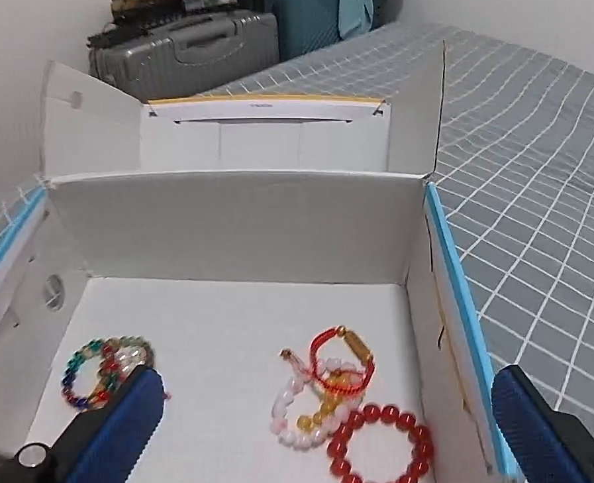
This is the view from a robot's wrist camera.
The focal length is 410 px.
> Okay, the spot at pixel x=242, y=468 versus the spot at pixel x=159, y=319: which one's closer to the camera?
The spot at pixel x=242, y=468
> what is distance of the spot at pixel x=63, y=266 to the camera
~34.6 cm
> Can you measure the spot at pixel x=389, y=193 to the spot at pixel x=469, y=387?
~16.6 cm
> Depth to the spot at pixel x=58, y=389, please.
~29.7 cm
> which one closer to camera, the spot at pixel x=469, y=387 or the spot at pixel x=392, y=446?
The spot at pixel x=469, y=387
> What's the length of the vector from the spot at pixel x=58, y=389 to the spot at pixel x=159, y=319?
~11.7 cm
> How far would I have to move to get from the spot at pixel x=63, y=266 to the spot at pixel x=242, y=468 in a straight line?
~24.8 cm
